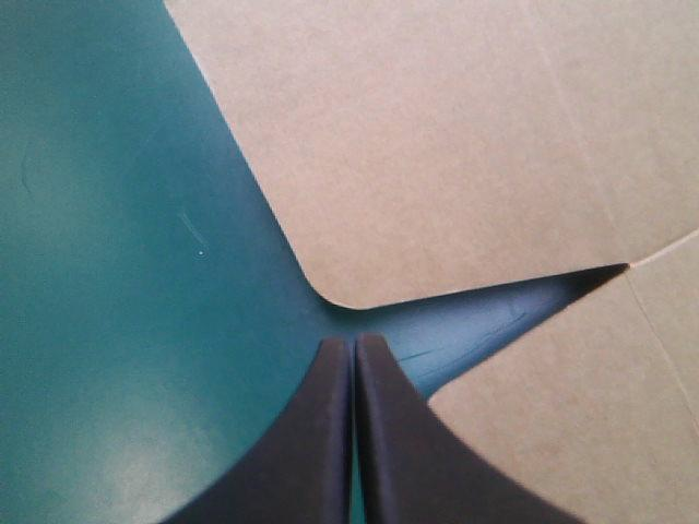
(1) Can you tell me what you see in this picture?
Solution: I see brown cardboard with creases and flaps separated by a narrow gap, lying on a dark teal surface, with my dark gripper jaws at the bottom of the view.
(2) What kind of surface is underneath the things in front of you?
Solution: They are on a smooth, dark teal surface with a few scratches and marks.
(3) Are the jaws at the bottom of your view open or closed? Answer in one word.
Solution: Closed
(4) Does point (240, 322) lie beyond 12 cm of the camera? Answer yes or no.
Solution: Yes.
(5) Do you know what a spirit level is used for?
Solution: A spirit level is used to check whether a surface is perfectly horizontal or vertical.
